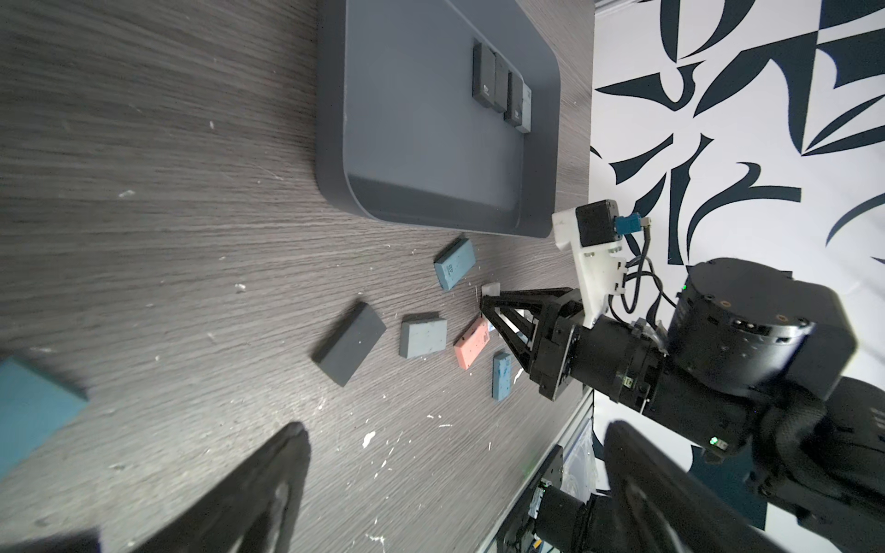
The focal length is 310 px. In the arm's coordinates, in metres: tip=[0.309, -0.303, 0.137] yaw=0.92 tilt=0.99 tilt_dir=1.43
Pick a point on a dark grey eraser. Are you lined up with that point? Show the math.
Dark grey eraser: pixel (345, 350)
Spot straight below the gripper: (275, 359)
Offset right in the picture ≈ 0.038 m
Offset up in the picture ≈ -0.002 m
Picture right, in the arm's axes = (cos(yaw), sin(yaw)) = (cos(0.92), sin(0.92)) = (0.606, 0.796)
Picture up, in the arm's axes = (-sin(yaw), cos(yaw)) = (-0.796, 0.606)
Move = offset right × picture right + offset up × picture up = 0.038 × (0.606, 0.796) + (-0.002) × (-0.796, 0.606) = (0.025, 0.029) m
Goal = tip + move = (0.309, -0.303) + (0.025, 0.029) = (0.334, -0.274) m
Distance to move = √(0.025² + 0.029²) = 0.038 m
Lined up (within 0.02 m)? 0.038 ≥ 0.02, so no
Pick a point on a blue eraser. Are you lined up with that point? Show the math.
Blue eraser: pixel (453, 263)
Spot straight below the gripper: (275, 359)
Offset right in the picture ≈ 0.144 m
Offset up in the picture ≈ 0.045 m
Picture right, in the arm's axes = (cos(yaw), sin(yaw)) = (cos(0.92), sin(0.92)) = (0.606, 0.796)
Picture up, in the arm's axes = (-sin(yaw), cos(yaw)) = (-0.796, 0.606)
Move = offset right × picture right + offset up × picture up = 0.144 × (0.606, 0.796) + 0.045 × (-0.796, 0.606) = (0.051, 0.142) m
Goal = tip + move = (0.309, -0.303) + (0.051, 0.142) = (0.360, -0.161) m
Distance to move = √(0.051² + 0.142²) = 0.151 m
Lined up (within 0.02 m)? 0.151 ≥ 0.02, so no
